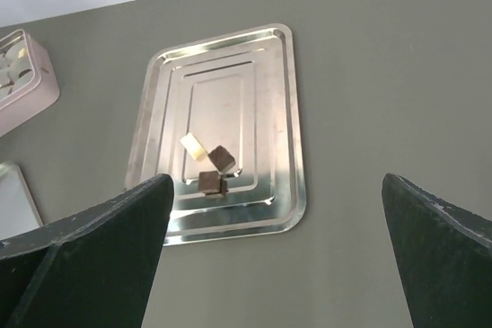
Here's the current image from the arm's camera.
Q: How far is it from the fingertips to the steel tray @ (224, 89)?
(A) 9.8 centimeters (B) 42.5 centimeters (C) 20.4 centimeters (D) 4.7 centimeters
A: (B)
